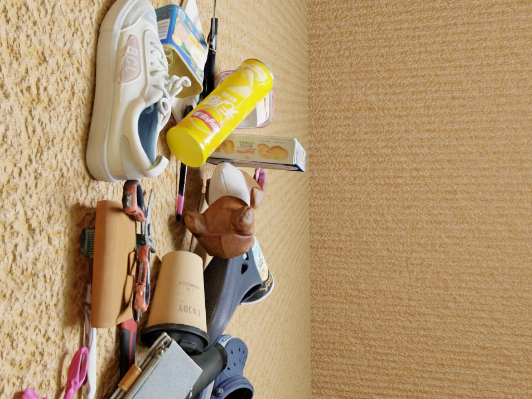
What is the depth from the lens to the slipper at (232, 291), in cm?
84.6
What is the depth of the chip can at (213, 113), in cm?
81.5
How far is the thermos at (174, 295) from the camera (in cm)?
71.6
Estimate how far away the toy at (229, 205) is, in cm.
85.2
